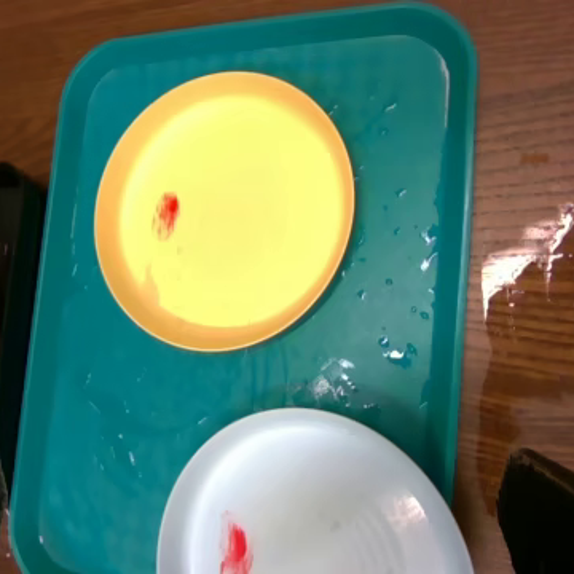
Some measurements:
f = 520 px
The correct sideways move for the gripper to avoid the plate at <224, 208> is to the right.
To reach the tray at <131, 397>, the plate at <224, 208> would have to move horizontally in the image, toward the left.
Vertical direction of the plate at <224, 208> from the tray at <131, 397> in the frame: up
